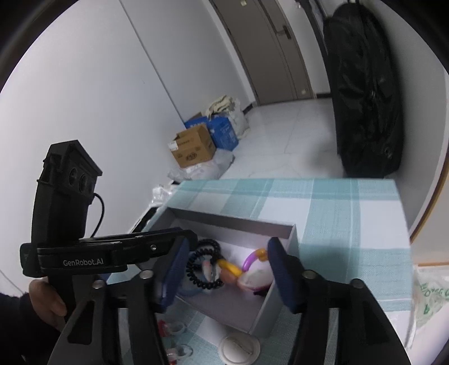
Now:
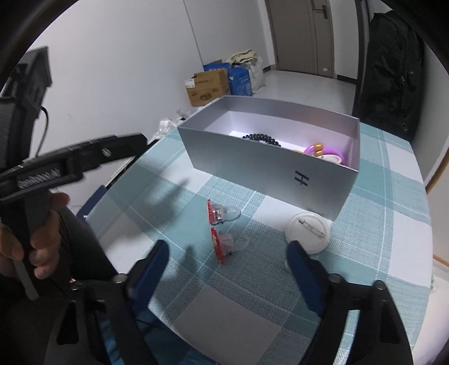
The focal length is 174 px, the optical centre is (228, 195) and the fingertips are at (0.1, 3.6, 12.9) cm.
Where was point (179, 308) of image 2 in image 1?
out of view
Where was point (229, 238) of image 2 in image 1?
[175, 350]
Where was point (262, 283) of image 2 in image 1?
out of view
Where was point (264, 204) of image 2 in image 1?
[205, 321]
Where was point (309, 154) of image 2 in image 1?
[249, 263]
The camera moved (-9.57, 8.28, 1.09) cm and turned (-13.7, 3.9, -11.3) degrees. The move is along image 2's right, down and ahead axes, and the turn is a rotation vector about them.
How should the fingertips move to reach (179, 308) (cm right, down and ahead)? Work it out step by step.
Same point in image 1: out of view, so can't triangulate
Depth by eye ~ 11.5 cm
Right of the camera ~ -4.0 cm
Down from the camera ~ 9.3 cm
From the fingertips = (right, down, depth) - fingertips = (-4.0, 9.3, 11.5) - (0.1, 3.6, 12.9) = (-4.1, 5.7, -1.4) cm
Between the fingers? no
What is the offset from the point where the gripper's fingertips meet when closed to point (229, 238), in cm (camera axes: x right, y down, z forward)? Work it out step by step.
Same point in image 1: (175, 350)
Lens distortion: too large to triangulate
Depth by eye ~ 13.4 cm
Right of the camera = (x - centre x) * depth / focal length = (229 - 228) * 13.4 / 174 = 0.1 cm
Down from the camera = (y - centre y) * depth / focal length = (238 - 195) * 13.4 / 174 = 3.3 cm
From the fingertips = (right, down, depth) - fingertips = (0.1, 3.3, 13.4) - (0.1, 3.6, 12.9) = (0.0, -0.3, 0.5) cm
Between the fingers? maybe
